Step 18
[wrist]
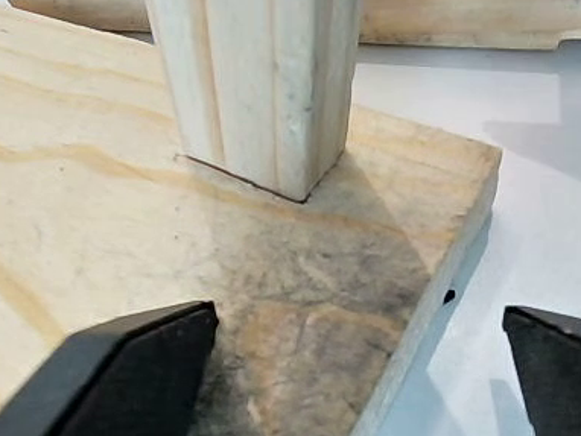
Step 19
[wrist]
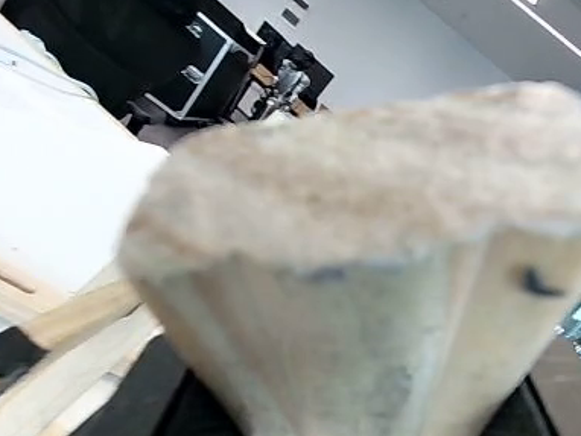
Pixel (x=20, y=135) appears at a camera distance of 57.6 cm.
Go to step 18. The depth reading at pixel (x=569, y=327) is 7.0 cm.
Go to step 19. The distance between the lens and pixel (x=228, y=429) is 7.4 cm.
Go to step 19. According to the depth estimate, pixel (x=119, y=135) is 78.3 cm from the camera.
